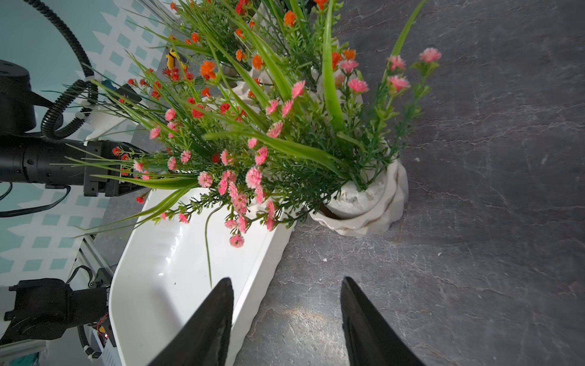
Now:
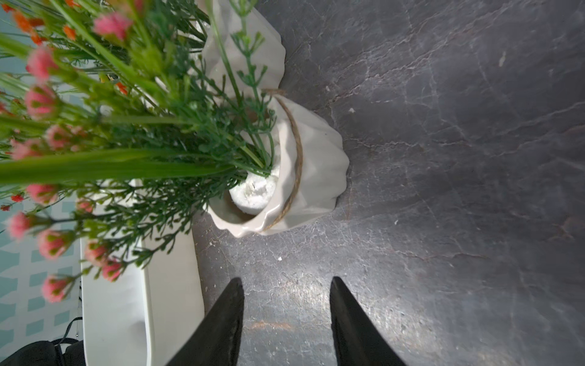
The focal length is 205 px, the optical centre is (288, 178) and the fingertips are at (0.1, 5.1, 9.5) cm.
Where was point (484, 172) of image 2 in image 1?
[518, 234]
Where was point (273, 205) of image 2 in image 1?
[374, 213]
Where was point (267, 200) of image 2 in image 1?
[358, 208]
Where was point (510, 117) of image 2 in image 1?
[543, 201]
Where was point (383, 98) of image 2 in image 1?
[446, 158]
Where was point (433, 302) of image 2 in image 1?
[459, 321]
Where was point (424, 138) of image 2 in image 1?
[475, 197]
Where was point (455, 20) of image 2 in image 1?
[514, 122]
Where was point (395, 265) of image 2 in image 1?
[432, 287]
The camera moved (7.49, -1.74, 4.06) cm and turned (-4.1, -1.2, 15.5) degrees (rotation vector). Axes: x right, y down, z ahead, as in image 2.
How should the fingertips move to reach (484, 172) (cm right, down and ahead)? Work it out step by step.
Same point in image 1: (518, 234)
Lens distortion: small
Corrected for the turn = (518, 234) rotated by (4.1, 1.2, -15.5) degrees = (531, 155)
Shift in x = 531 - 484 = 47 px
Pixels from centre = 531 - 288 = 243 px
Depth = (focal length * move right - pixels from centre * move ahead) / shift = (205 * 7.49 - 243 * 4.06) / 47 = (1535.45 - 986.58) / 47 = 548.87 / 47 = 11.7 cm
Right of the camera = (x - centre x) * depth / focal length = (484 - 288) * 11.7 / 205 = 11.2 cm
Down from the camera = (y - centre y) * depth / focal length = (172 - 178) * 11.7 / 205 = -0.3 cm
Offset = (right, down, depth) - fingertips = (11.2, -0.3, 11.7) - (0.1, 5.1, 9.5) = (11.1, -5.4, 2.2) cm
Between the fingers? no
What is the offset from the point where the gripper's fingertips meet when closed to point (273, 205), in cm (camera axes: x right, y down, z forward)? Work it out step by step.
Same point in image 1: (374, 213)
Lens distortion: small
Corrected for the turn = (374, 213) rotated by (4.1, 1.2, -15.5) degrees = (383, 174)
Shift in x = 383 - 273 = 110 px
Pixels from centre = 383 - 288 = 95 px
Depth = (focal length * move right - pixels from centre * move ahead) / shift = (205 * 7.49 - 95 * 4.06) / 110 = (1535.45 - 385.7) / 110 = 1149.75 / 110 = 10.5 cm
Right of the camera = (x - centre x) * depth / focal length = (273 - 288) * 10.5 / 205 = -0.8 cm
Down from the camera = (y - centre y) * depth / focal length = (205 - 178) * 10.5 / 205 = 1.4 cm
Offset = (right, down, depth) - fingertips = (-0.8, 1.4, 10.5) - (0.1, 5.1, 9.5) = (-0.9, -3.7, 1.0) cm
Between the fingers? no
